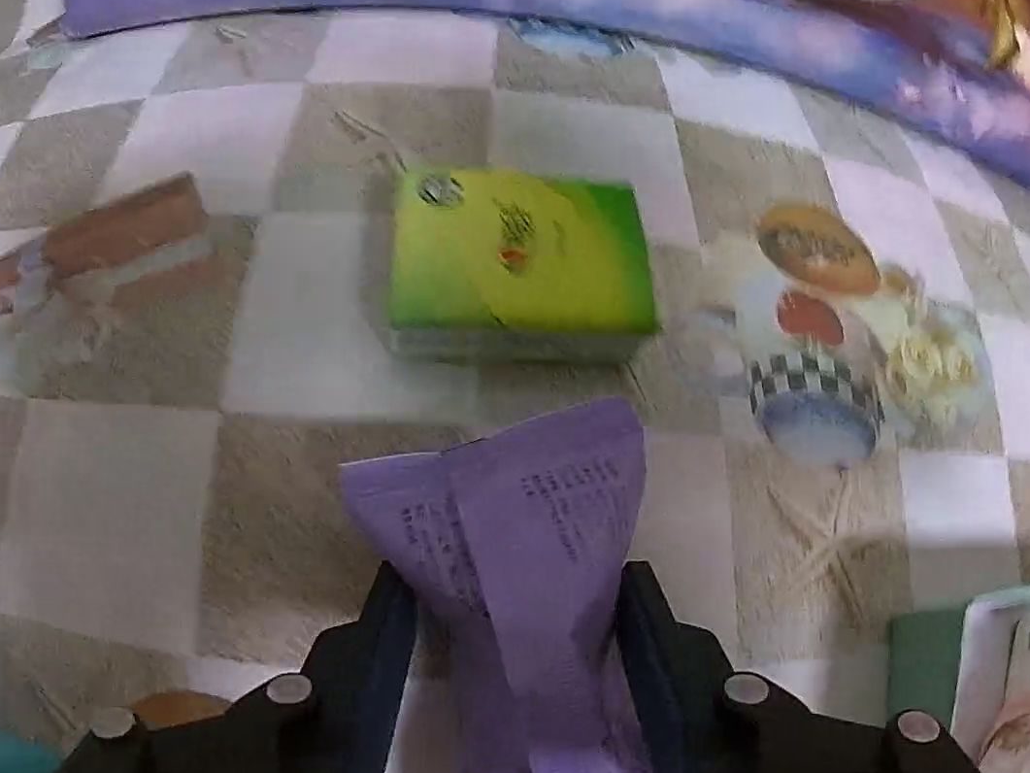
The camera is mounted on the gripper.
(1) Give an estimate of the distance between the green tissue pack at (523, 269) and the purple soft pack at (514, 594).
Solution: 7.5 centimetres.
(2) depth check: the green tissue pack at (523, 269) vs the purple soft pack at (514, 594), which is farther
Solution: The green tissue pack.
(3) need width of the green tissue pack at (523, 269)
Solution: 6.3 centimetres.
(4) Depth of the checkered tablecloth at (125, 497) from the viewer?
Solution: 13.0 centimetres.
